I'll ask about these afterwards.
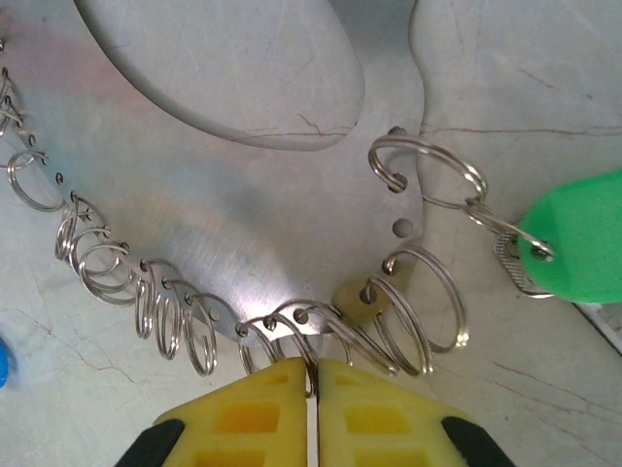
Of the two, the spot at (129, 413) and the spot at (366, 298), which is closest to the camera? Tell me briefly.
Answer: It's the spot at (366, 298).
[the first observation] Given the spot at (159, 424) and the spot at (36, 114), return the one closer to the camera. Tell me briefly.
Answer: The spot at (159, 424), by the look of it.
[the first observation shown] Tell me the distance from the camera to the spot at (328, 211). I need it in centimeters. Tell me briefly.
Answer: Its depth is about 9.3 cm.
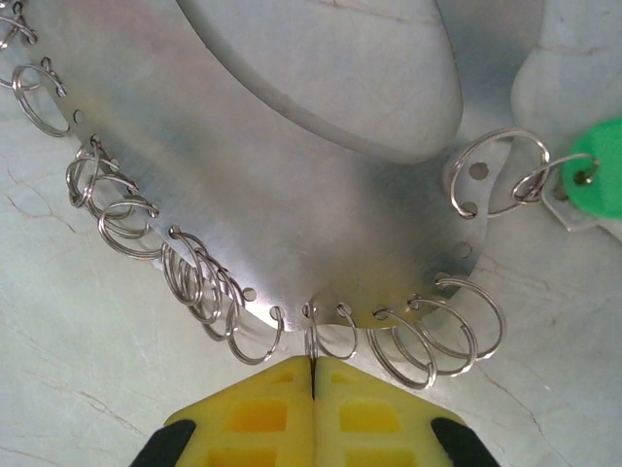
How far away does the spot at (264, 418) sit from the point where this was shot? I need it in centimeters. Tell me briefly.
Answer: That's 7.3 cm.
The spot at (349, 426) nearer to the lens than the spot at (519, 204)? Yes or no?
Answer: yes
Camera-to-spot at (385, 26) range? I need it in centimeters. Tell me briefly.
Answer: Roughly 9.5 cm from the viewpoint.
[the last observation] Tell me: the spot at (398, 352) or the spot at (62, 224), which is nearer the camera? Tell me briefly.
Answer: The spot at (398, 352).
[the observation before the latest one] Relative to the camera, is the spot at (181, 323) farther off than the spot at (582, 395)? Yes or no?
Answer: yes
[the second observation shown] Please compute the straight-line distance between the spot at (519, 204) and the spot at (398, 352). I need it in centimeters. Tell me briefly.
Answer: Best guess: 5.1 cm.
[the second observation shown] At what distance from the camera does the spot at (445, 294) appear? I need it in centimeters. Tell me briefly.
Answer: Approximately 10.0 cm.
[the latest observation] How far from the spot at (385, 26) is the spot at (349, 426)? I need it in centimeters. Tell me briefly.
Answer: That's roughly 9.2 cm.
